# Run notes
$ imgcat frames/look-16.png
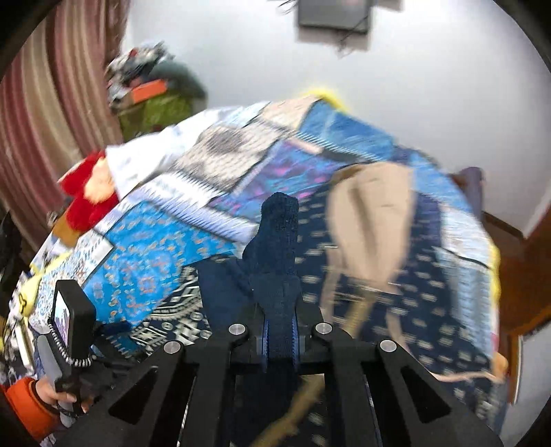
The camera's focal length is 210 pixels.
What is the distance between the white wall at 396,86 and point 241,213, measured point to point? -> 120.5 centimeters
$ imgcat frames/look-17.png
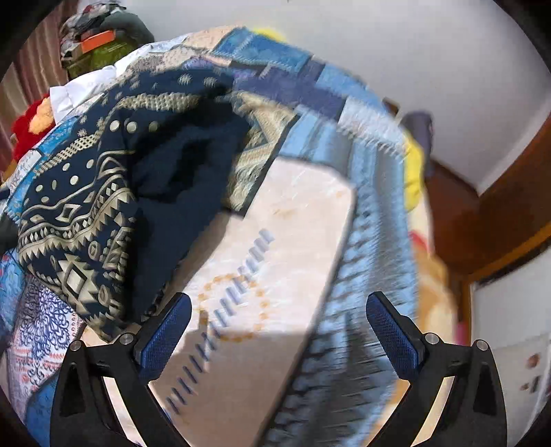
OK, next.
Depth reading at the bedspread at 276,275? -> 15.9 centimeters
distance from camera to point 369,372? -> 11.8 centimeters
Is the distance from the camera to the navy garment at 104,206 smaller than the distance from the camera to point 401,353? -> no
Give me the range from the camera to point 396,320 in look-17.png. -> 7.6 centimeters
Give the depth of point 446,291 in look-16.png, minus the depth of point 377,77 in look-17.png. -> -75.3 centimeters
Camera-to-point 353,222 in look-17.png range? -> 18.0 centimeters
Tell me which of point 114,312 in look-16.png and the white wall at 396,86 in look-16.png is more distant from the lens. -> the white wall at 396,86 in look-16.png
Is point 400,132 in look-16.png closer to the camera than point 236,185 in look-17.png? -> no
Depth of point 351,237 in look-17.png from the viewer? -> 17.4 centimeters
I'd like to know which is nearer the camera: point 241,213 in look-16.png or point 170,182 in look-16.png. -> point 241,213 in look-16.png
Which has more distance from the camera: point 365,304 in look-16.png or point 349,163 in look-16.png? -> point 349,163 in look-16.png
